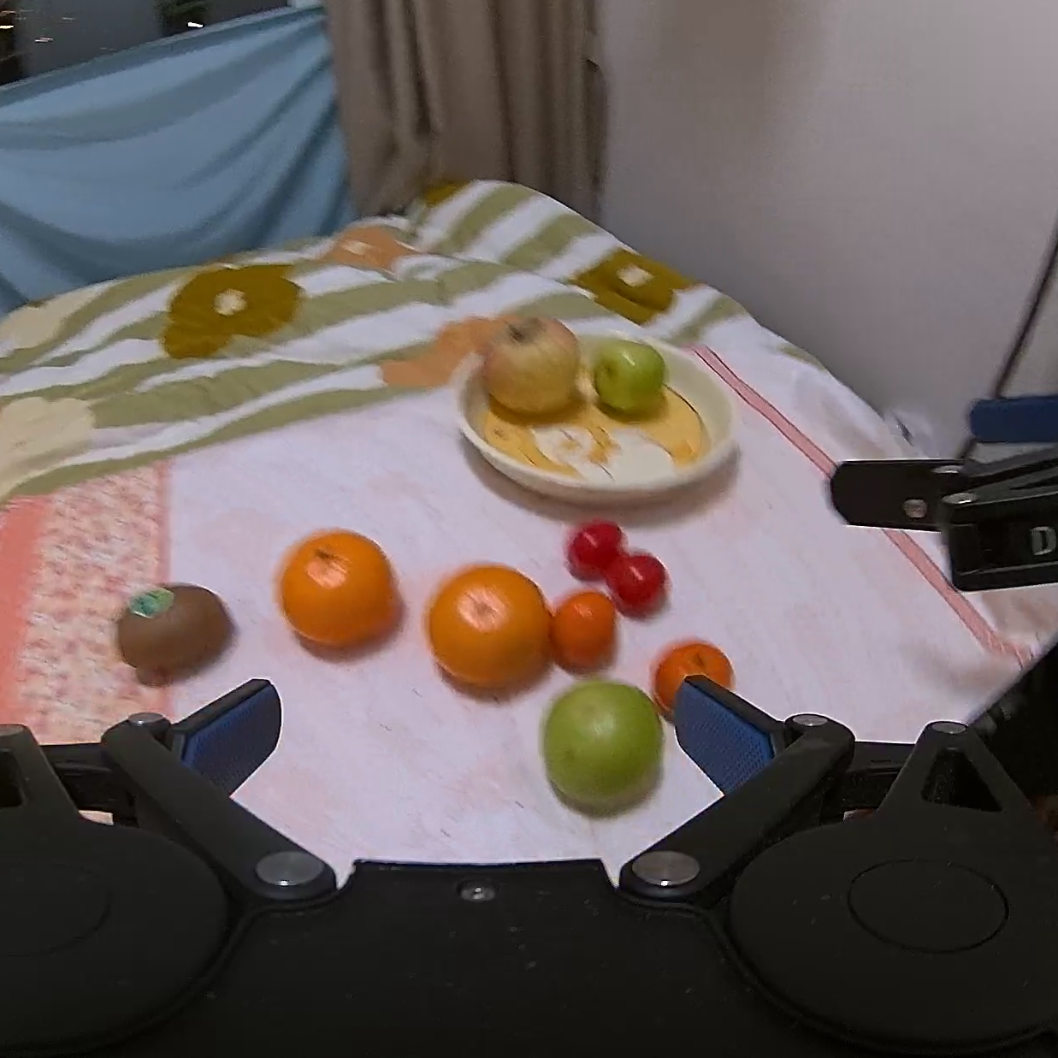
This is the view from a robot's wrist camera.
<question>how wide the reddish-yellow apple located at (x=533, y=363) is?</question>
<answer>The reddish-yellow apple located at (x=533, y=363): about 6.4 centimetres.</answer>
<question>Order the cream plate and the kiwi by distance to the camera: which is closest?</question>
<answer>The kiwi sits closer.</answer>
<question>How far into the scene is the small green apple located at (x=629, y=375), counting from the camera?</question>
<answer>42.6 centimetres, roughly.</answer>
